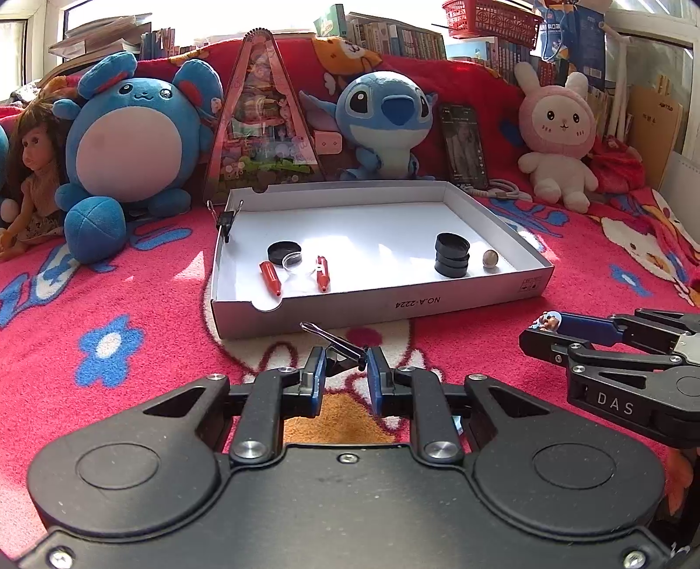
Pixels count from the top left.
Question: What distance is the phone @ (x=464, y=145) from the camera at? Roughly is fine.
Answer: Maybe 53 centimeters.

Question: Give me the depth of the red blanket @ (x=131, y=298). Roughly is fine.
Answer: 25 centimeters or so.

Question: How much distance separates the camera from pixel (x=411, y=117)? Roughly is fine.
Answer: I'd say 41 centimeters.

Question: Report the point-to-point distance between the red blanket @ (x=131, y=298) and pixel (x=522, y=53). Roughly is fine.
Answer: Looks like 81 centimeters.

